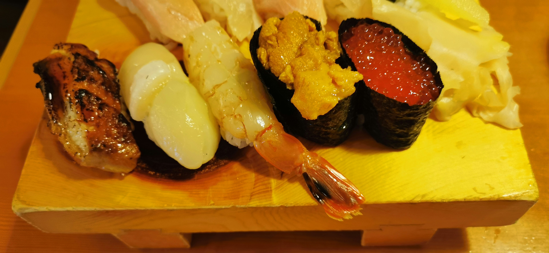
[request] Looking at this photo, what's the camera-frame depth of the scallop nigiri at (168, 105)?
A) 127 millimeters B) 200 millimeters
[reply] B) 200 millimeters
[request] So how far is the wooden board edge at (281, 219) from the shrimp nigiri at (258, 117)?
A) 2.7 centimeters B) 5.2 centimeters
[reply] B) 5.2 centimeters
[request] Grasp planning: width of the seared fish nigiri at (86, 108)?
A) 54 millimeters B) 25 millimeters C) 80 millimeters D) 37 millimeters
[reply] D) 37 millimeters
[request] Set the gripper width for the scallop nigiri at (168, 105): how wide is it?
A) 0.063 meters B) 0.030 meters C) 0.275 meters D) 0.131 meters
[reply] B) 0.030 meters
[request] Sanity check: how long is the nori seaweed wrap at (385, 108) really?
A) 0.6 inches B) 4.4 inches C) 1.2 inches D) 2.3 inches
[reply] D) 2.3 inches
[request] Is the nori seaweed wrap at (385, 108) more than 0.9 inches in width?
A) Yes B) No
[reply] A) Yes
